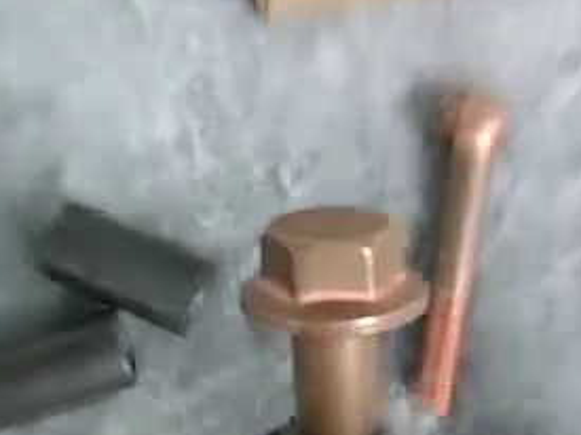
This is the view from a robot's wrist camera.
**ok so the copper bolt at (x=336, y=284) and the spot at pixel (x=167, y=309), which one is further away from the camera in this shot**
The spot at pixel (x=167, y=309) is farther.

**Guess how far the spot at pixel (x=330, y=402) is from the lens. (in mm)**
117 millimeters, roughly.

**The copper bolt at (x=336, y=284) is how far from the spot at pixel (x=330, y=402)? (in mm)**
Just about 16 millimeters.

